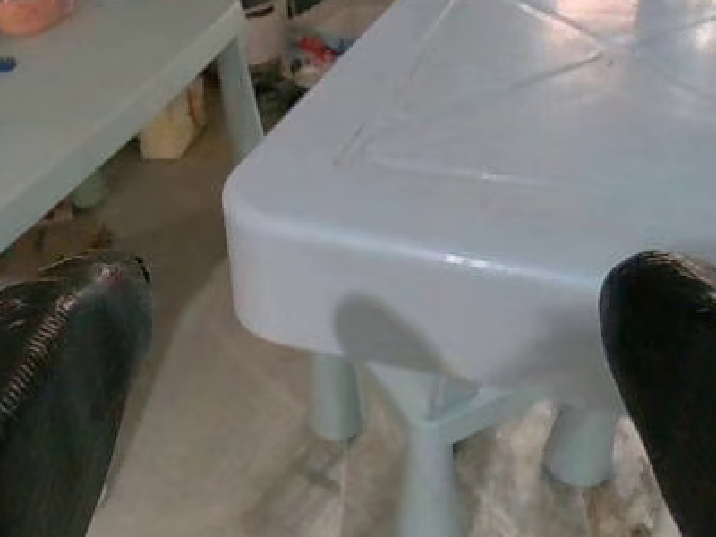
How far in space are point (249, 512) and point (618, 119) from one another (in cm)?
82.8

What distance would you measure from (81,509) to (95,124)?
862 millimetres

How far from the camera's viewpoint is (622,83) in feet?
0.79

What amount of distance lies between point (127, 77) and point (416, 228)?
882 millimetres

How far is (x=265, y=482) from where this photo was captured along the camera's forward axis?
0.97 m

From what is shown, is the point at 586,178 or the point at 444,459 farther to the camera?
the point at 444,459

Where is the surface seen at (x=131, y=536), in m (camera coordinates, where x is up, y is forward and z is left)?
(-0.343, 0.924, 0.291)

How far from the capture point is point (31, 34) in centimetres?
113.9

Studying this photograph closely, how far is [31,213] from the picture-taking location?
2.568 feet

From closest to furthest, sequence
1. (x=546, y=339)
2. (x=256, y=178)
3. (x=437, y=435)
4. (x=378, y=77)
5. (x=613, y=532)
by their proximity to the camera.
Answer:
(x=546, y=339) < (x=256, y=178) < (x=378, y=77) < (x=437, y=435) < (x=613, y=532)

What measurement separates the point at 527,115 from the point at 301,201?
3.20 inches

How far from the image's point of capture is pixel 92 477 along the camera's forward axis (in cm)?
8.2

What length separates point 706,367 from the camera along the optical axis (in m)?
0.08

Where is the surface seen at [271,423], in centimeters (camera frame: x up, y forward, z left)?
(-22.1, 103.7, 12.5)

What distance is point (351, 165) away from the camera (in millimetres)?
206

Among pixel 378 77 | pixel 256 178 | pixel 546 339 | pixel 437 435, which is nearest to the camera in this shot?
pixel 546 339

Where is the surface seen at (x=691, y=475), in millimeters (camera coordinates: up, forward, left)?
(-23, 82, -37)

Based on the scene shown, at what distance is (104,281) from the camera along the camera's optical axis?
0.276 feet

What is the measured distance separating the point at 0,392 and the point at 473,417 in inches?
28.21

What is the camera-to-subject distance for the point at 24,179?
781 mm

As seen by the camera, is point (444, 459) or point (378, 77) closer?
point (378, 77)

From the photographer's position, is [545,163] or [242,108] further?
[242,108]

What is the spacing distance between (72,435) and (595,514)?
3.065ft
